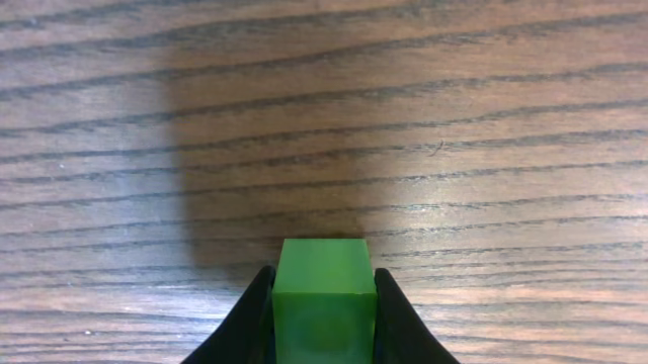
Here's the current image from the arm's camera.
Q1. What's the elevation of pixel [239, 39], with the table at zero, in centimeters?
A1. 0.0 cm

